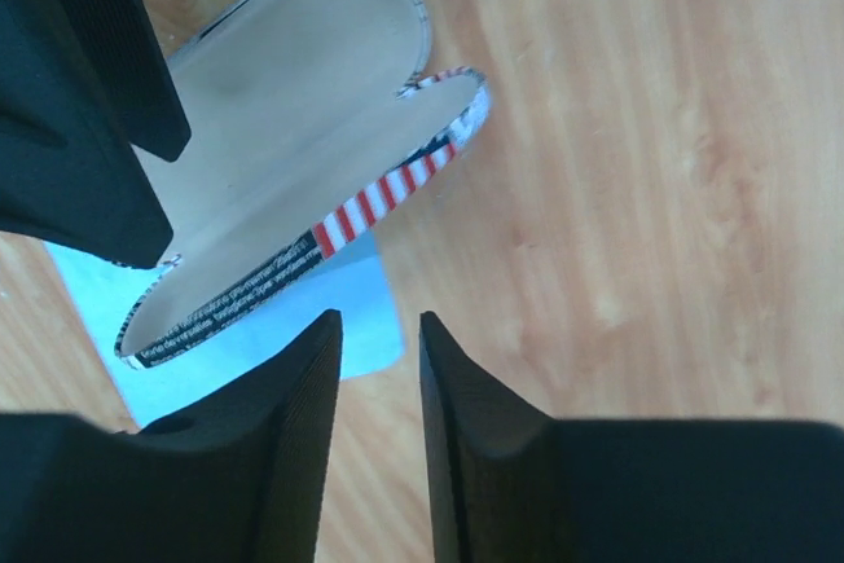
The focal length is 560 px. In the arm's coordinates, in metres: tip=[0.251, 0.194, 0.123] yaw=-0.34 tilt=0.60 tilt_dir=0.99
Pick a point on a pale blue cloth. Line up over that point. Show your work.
Pale blue cloth: pixel (346, 285)
Going straight down, the gripper lands at: (350, 226)
Error right in the picture: about -0.003 m
Error up in the picture: about -0.029 m
Picture right, in the arm's axes = (cos(yaw), sin(yaw)) = (cos(-0.34), sin(-0.34)) = (0.943, -0.333)
Picture up, in the arm's axes = (-sin(yaw), cos(yaw)) = (0.333, 0.943)
Move = error right * picture right + error up * picture up = -0.003 * (0.943, -0.333) + (-0.029) * (0.333, 0.943) = (-0.012, -0.026) m
Target = tip + move = (0.251, 0.194) + (-0.012, -0.026) = (0.239, 0.168) m
Length of the move = sqrt((-0.012)^2 + (-0.026)^2) = 0.029 m
Lined up before moving (within 0.02 m)? 0.029 >= 0.02, so no
